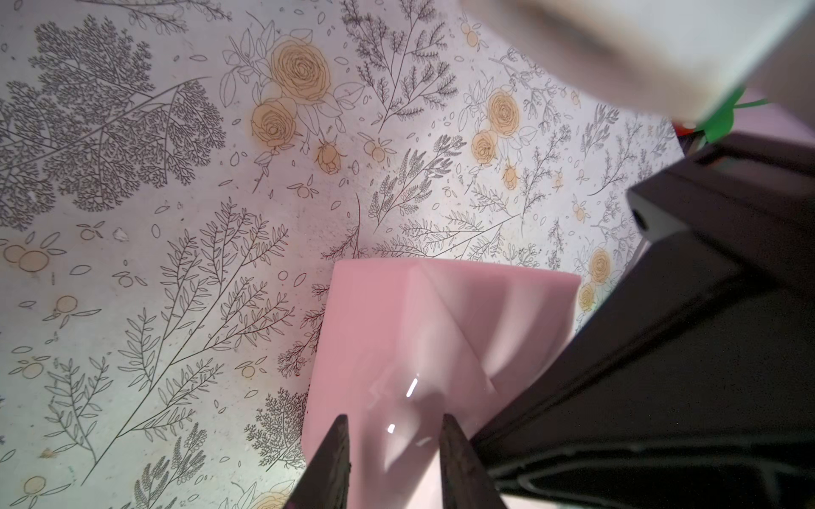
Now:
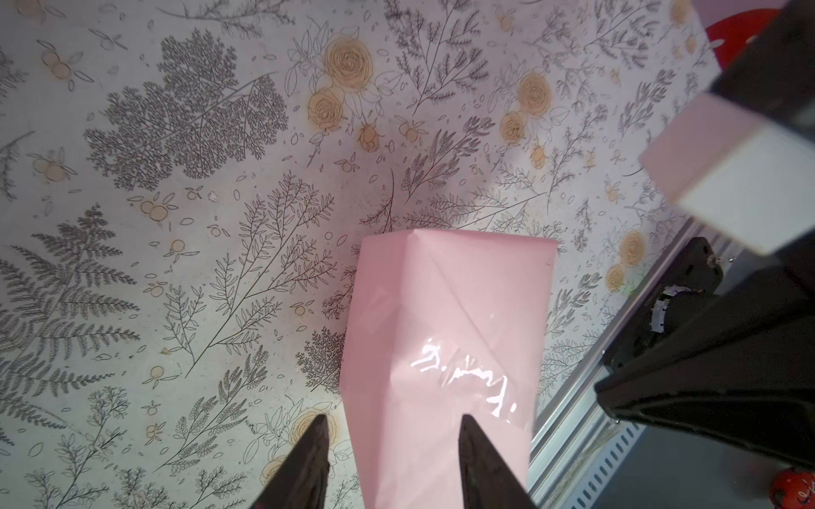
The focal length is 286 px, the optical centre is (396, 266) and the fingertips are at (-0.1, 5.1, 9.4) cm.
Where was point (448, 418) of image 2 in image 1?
out of view
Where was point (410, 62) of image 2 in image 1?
[373, 73]
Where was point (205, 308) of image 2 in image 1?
[112, 384]
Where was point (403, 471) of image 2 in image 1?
out of view
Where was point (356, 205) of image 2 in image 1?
[316, 237]
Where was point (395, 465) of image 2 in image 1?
out of view
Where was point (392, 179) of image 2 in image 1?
[358, 205]
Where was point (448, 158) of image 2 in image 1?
[419, 180]
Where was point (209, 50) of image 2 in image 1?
[111, 44]
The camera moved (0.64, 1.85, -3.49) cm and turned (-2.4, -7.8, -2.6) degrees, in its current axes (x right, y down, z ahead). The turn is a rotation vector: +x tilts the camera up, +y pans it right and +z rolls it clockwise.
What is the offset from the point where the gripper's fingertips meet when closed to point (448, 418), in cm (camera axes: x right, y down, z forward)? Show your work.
Match in image 1: out of view, so can't triangulate
Estimated depth ≈ 12.9 cm
Right of the camera ≈ 2.4 cm
Down from the camera ≈ 6.4 cm
Offset = (right, down, depth) − fingertips = (2.4, 6.4, 12.9) − (-0.1, 5.1, 9.4) = (2.5, 1.3, 3.5) cm
Between the fingers? no
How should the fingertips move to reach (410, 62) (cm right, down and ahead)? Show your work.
Match in image 1: (373, 73)
Lens distortion: small
Without the rotation = (373, 73) rotated by (2.4, 7.8, 2.6) degrees = (421, 55)
Disparity in x = 421 − 410 = 11 px
Pixels from centre = 421 − 396 = 25 px
Depth = (focal length × move right − pixels from centre × move ahead) / disparity = (286 × 0.64 − 25 × (-3.49)) / 11 = (183.04 − (-87.25)) / 11 = 270.29 / 11 = 24.6 cm
Right of the camera ≈ 1.3 cm
Down from the camera ≈ -16.6 cm
Offset = (right, down, depth) − fingertips = (1.3, -16.6, 24.6) − (-0.1, 5.1, 9.4) = (1.4, -21.7, 15.2) cm
Between the fingers? no
